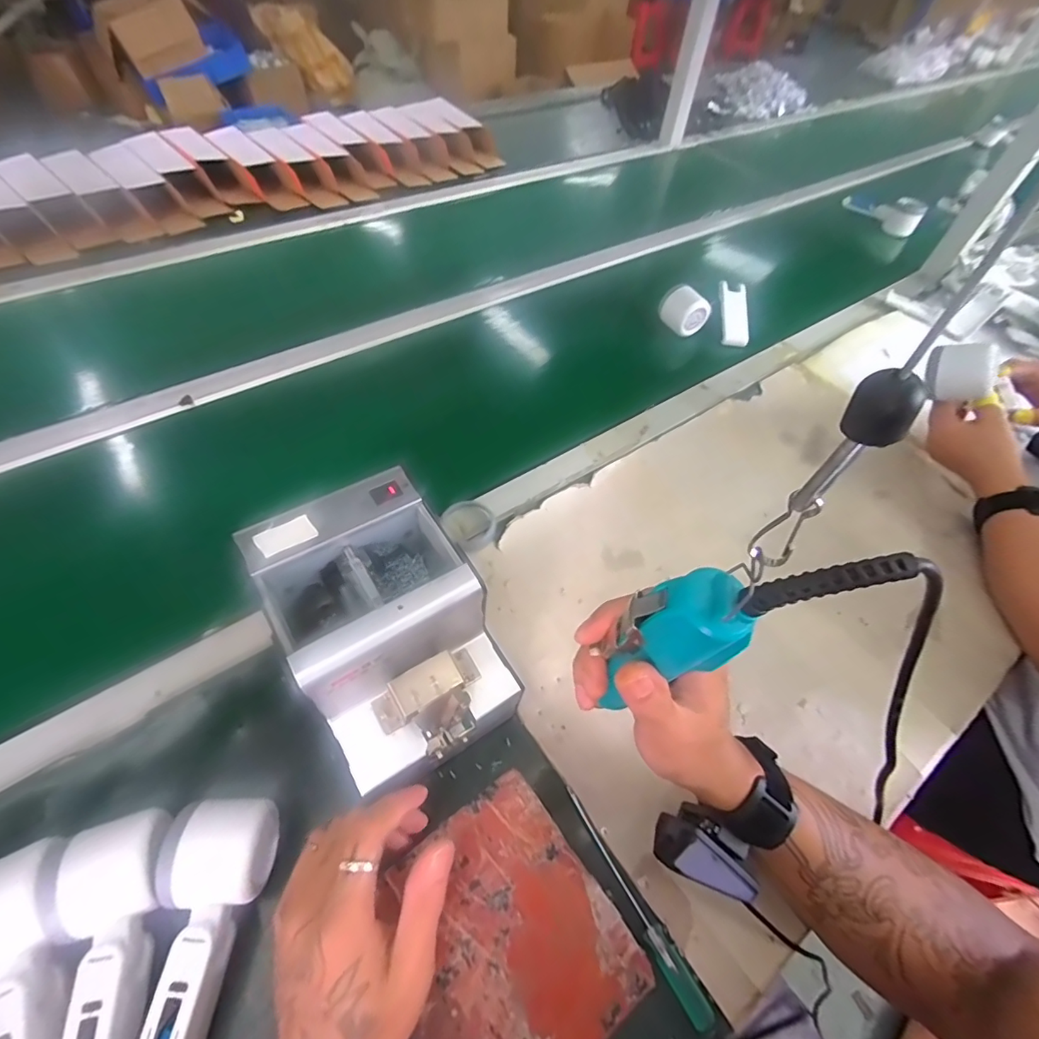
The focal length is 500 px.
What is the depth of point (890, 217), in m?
1.00
